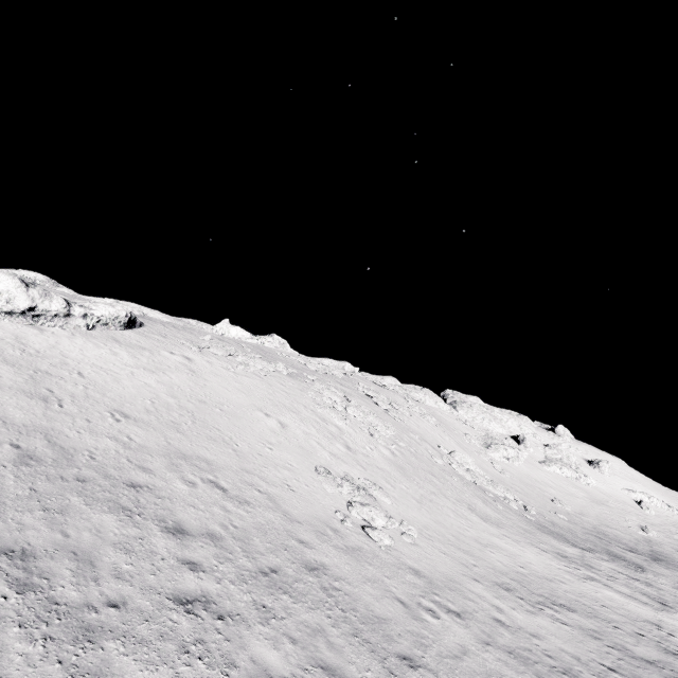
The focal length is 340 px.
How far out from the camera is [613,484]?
62312mm

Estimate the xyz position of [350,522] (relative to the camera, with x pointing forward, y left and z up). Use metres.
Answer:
(13.82, -0.45, -7.49)

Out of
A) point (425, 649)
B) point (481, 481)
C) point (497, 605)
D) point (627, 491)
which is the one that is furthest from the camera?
point (627, 491)

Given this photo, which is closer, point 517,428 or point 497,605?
point 497,605

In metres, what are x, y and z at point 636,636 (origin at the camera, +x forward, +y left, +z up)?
(14.87, -13.03, -13.03)

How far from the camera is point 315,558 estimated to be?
1080 cm

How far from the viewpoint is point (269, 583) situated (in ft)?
29.2

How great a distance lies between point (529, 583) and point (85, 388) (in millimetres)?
22417

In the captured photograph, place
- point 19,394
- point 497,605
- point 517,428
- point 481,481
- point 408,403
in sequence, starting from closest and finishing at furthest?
point 19,394 → point 497,605 → point 481,481 → point 408,403 → point 517,428

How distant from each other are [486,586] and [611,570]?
1688cm

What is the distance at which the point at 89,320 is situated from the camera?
21734 millimetres

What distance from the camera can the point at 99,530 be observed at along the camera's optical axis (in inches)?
315

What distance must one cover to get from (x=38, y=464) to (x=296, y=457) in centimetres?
1065

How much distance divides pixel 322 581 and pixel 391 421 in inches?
914

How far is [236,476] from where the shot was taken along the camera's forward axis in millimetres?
13500

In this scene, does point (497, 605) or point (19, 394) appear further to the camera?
point (497, 605)

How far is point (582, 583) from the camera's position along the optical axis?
61.7 ft

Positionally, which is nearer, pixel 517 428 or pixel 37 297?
pixel 37 297

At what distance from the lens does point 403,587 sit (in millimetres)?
11453

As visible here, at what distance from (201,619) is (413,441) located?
25.4 metres

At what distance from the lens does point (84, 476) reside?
954 cm

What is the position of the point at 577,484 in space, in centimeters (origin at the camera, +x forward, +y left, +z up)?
(5606, -3951, -2409)

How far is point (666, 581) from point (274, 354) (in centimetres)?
3915
